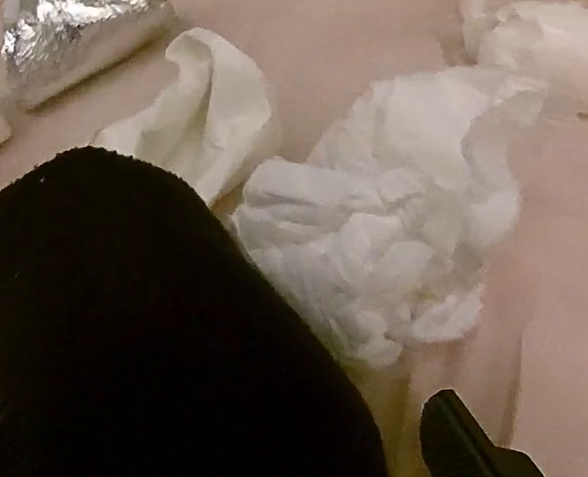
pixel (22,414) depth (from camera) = 74 mm
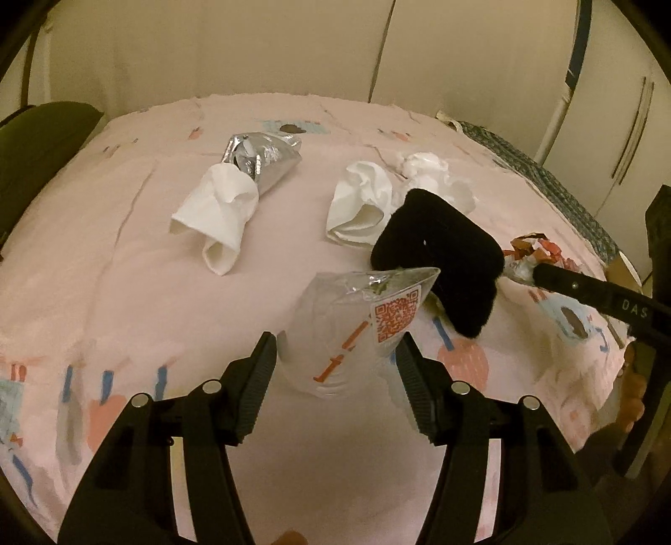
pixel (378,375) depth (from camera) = 146 mm
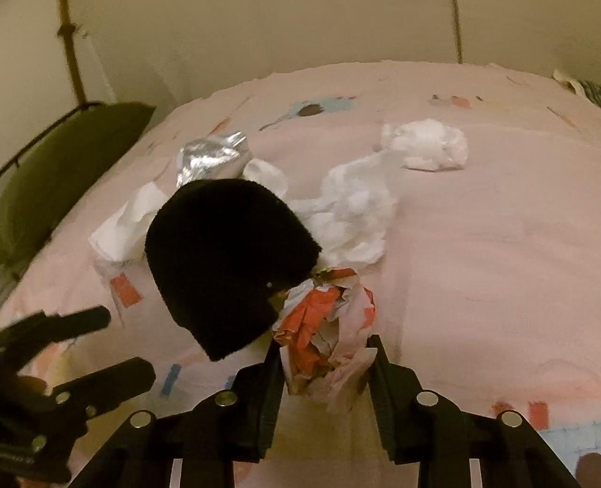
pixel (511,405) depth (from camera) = 94 mm
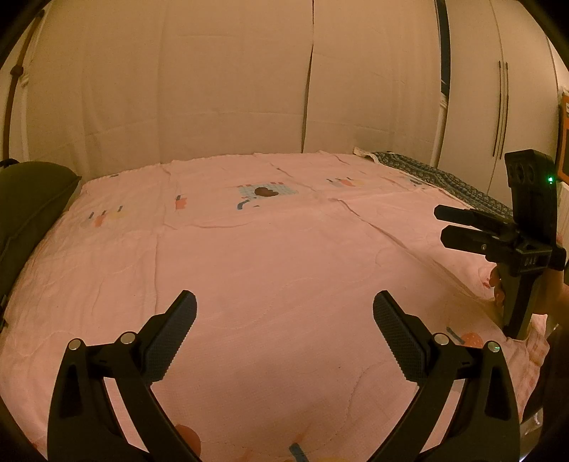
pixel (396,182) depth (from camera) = 628 mm
